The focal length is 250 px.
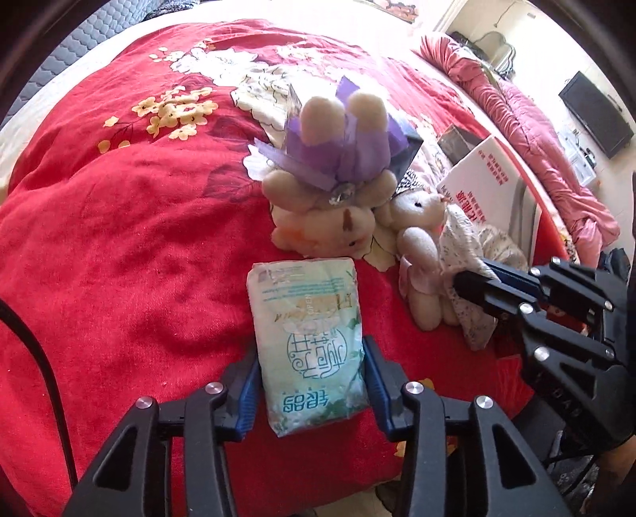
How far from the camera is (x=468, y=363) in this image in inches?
5.77

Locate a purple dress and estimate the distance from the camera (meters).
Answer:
[330,175], 0.097 meters

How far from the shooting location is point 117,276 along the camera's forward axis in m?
0.104

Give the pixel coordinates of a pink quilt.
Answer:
(536,131)

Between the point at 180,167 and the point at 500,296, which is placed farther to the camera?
the point at 180,167

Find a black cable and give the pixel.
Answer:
[43, 358]

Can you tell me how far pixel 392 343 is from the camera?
137mm

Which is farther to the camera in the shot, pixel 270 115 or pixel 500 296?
pixel 270 115

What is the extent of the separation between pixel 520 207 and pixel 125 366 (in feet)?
0.896

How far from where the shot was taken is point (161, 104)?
155 millimetres

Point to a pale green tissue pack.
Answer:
(309, 342)

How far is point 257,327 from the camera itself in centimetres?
9.8

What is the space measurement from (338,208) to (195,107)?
178 millimetres

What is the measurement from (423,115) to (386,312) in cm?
33.7

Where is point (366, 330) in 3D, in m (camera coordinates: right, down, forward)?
(0.029, 0.030, 0.136)

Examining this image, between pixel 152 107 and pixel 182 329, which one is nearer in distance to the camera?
pixel 182 329

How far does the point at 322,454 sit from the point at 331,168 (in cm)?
13.8

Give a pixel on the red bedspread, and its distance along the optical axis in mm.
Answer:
(119, 247), 108 mm

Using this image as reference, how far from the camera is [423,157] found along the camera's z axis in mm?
219

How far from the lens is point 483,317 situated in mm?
128

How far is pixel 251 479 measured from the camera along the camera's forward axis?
8.9 cm

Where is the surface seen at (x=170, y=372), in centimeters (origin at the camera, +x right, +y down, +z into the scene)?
(-7.2, 4.7, 9.9)
